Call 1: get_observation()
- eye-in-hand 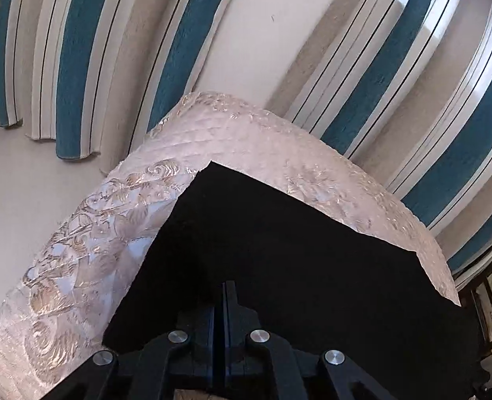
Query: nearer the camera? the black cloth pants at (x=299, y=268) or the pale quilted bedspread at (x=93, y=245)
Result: pale quilted bedspread
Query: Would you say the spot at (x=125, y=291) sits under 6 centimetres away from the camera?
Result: no
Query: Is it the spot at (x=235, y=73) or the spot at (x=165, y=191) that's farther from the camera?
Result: spot at (x=235, y=73)
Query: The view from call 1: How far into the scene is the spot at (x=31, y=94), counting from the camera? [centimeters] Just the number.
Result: 50.8
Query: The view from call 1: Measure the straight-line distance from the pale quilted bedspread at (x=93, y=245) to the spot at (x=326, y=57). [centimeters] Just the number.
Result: 56.1
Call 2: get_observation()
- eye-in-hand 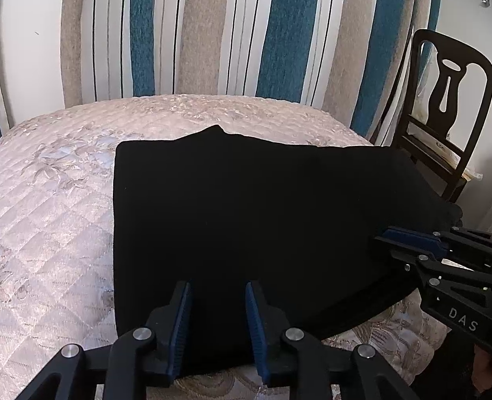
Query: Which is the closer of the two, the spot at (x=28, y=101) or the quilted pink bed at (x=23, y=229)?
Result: quilted pink bed at (x=23, y=229)
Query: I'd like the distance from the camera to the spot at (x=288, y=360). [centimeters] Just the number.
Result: 6.6
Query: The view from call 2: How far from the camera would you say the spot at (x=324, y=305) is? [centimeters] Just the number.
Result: 12.7
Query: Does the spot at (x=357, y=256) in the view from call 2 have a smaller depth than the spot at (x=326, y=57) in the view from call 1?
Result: yes
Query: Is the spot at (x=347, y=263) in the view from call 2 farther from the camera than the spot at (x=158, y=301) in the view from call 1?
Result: yes
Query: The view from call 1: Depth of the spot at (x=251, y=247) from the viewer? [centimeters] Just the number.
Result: 17.2
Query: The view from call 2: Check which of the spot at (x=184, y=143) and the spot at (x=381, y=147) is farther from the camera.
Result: spot at (x=381, y=147)
